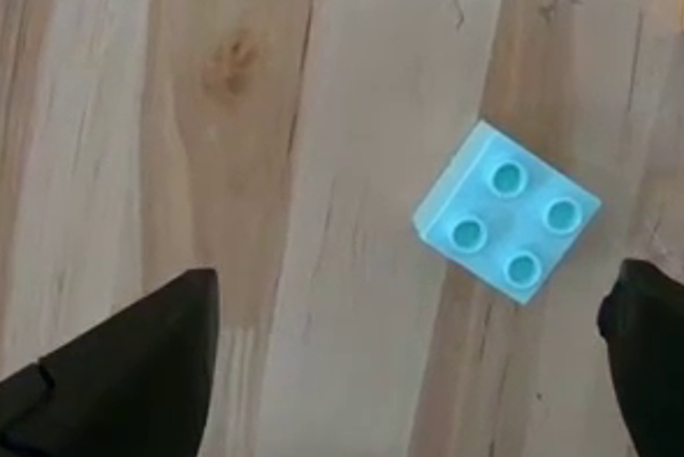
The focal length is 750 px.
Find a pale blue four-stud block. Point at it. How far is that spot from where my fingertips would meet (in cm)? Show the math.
Where the fingertips would meet: pixel (409, 296), depth ≈ 11.0 cm
Pale blue four-stud block: pixel (508, 212), depth ≈ 17.9 cm
Forward = object depth - fingertip depth = 17.9 - 11.0 = 6.9 cm
Right of the fingertips ≈ 3.0 cm
Down from the fingertips ≈ -0.8 cm
Total distance = √(forward² + right² + down²) = √(6.9² + 3.0² + (-0.8)²) = 7.6 cm
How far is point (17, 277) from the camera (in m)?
0.20
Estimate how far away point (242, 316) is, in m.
0.20
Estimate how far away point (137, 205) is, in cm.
19.8
